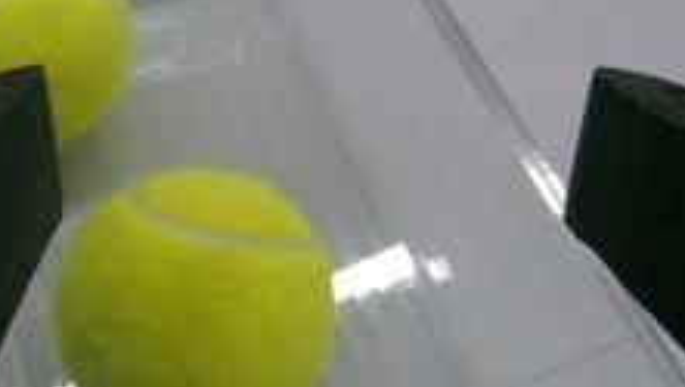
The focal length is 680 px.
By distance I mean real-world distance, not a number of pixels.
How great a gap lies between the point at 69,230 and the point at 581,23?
21.7 cm

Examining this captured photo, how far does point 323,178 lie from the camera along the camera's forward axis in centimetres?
22.4

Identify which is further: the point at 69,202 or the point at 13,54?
the point at 69,202

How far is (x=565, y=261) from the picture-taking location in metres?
0.23

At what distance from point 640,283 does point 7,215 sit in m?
0.08

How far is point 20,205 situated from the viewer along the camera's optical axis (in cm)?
8.7

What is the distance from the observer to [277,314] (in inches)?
6.05

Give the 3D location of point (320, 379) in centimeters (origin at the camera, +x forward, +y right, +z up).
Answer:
(19.3, -0.7, -5.3)

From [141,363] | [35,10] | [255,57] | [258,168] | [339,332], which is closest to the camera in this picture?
[141,363]

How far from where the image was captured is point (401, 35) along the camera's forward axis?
259 mm

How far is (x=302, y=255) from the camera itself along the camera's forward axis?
163mm

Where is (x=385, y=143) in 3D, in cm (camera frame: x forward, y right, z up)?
(23.6, 1.4, 1.7)

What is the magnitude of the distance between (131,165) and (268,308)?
86mm

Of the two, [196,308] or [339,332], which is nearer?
[196,308]

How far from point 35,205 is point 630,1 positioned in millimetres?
278

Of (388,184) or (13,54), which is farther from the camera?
(388,184)

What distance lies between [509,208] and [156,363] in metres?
0.14

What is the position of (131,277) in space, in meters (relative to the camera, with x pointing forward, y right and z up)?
(0.146, -0.047, -0.019)

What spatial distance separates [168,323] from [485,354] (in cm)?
10.4

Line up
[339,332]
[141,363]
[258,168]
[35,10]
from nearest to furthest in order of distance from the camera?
[141,363] → [35,10] → [339,332] → [258,168]

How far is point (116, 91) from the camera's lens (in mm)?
194

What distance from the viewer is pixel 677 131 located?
8.7cm

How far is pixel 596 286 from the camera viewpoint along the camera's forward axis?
0.23 metres
